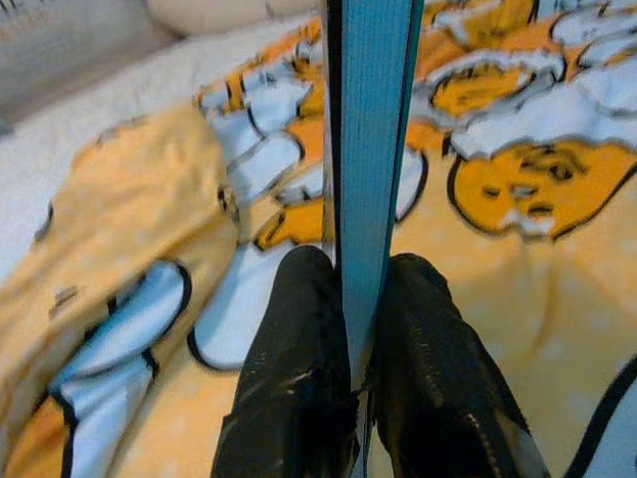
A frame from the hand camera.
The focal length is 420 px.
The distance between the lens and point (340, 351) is 6.7 cm.
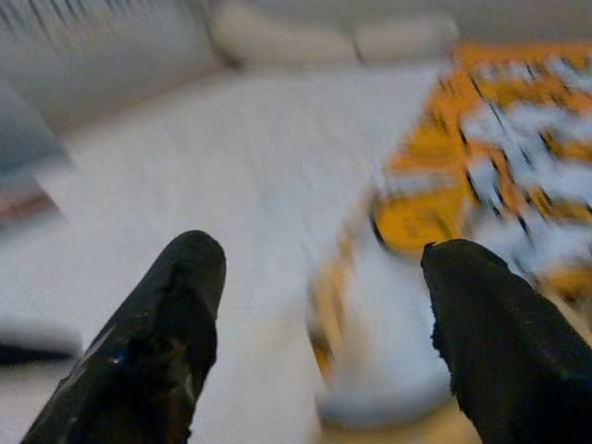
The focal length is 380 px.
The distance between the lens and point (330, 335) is 29.1 cm.
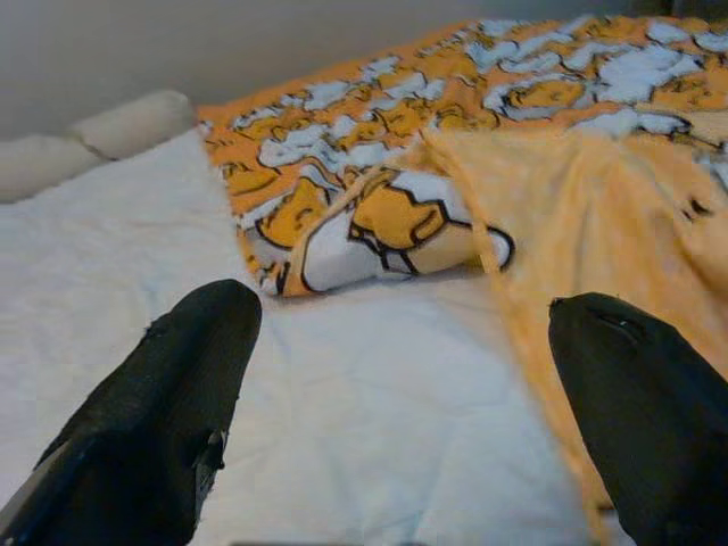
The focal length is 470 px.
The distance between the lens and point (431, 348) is 36.5 cm.
